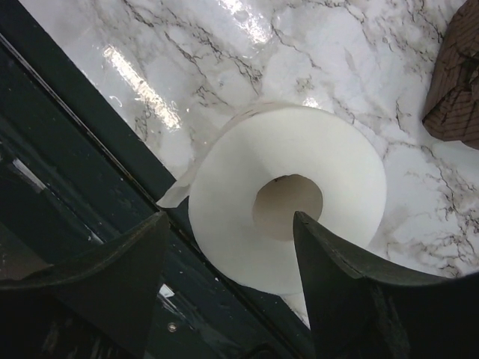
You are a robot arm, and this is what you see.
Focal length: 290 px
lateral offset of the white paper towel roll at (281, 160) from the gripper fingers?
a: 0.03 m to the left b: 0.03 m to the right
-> b: 0.03 m to the right
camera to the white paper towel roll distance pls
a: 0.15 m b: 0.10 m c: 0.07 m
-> a: 0.15 m
